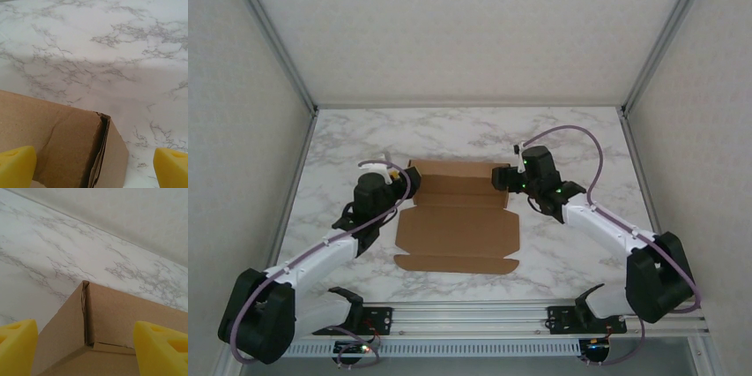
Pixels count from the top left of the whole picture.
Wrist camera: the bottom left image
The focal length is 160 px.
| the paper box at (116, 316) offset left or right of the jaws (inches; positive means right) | 1 |
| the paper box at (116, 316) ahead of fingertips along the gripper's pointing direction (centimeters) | 2 |
